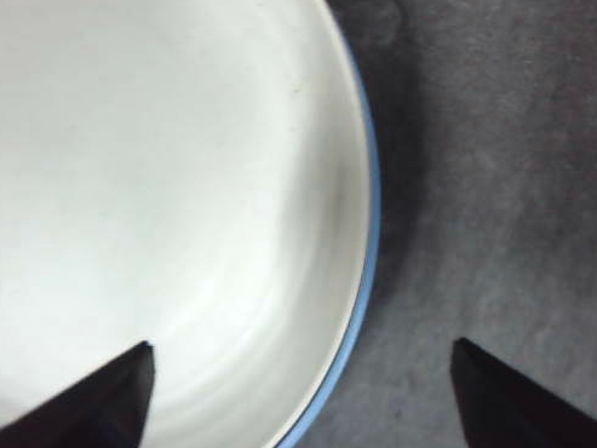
[request] Please tell me the depth of the white plate located at <109, 179> as seen from the camera. No need to be exact.
[reply] Approximately 19 cm.
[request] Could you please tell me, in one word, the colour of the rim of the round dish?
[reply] Blue
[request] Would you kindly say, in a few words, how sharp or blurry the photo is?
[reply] Somewhat blurry
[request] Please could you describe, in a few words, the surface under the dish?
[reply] A dark grey, mottled surface
